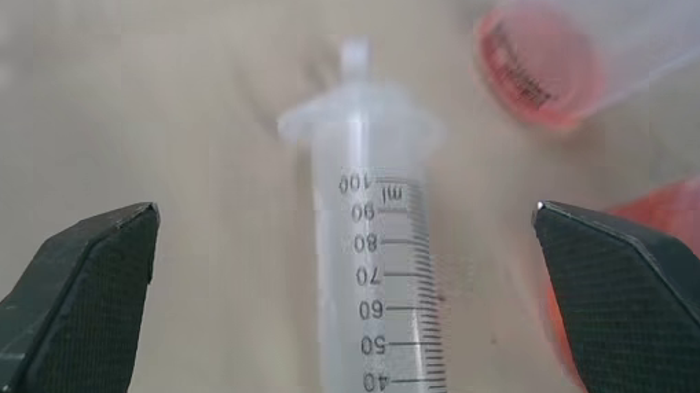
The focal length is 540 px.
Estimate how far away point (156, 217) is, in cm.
9.6
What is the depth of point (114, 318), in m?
0.08
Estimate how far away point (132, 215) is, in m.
0.09
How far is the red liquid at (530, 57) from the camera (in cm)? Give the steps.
Real size ~ 5.9 cm
Opposite edges: (488, 15), (585, 111)
Apparent size = sqrt((585 - 488)**2 + (111 - 15)**2) = 136 px
Distance = focal length * real size / apparent size = 540 * 5.9 / 136 = 23.4 cm
